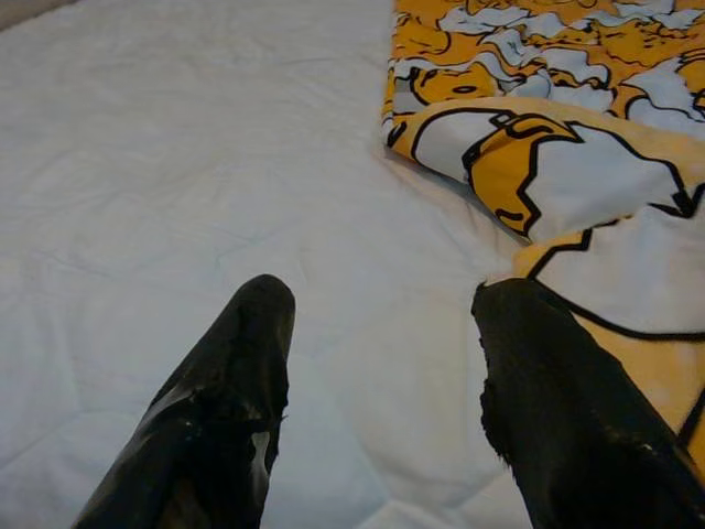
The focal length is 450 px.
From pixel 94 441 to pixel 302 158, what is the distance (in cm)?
30.3

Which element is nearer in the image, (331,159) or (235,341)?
(235,341)

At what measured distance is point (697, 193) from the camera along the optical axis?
0.260 m

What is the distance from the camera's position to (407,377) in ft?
0.897

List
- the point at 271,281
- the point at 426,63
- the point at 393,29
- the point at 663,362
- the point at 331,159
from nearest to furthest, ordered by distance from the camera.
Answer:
the point at 271,281, the point at 663,362, the point at 331,159, the point at 426,63, the point at 393,29

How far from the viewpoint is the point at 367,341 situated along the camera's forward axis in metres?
0.293

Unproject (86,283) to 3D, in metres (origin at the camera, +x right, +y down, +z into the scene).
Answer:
(-0.199, 0.017, 0.340)

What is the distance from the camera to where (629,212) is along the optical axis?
0.289 meters

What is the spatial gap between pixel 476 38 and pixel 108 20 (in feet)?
2.249

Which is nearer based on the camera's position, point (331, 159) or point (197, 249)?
point (197, 249)

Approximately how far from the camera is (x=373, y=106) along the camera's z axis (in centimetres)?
53.8

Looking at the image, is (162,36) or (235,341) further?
(162,36)

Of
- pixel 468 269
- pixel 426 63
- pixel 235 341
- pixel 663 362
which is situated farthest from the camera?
pixel 426 63

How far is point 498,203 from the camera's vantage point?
346mm

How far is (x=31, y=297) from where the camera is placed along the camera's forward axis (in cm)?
33.2

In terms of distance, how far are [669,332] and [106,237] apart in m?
0.402

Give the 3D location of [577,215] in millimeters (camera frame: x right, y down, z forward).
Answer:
(153, -31, 301)

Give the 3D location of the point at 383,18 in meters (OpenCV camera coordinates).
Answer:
(0.061, -0.436, 0.804)

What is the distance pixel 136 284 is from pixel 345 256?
159 millimetres

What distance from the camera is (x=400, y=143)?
1.393 feet

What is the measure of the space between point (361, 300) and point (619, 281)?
15.9 centimetres

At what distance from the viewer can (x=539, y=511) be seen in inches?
2.83

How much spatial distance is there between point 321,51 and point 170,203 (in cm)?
41.3
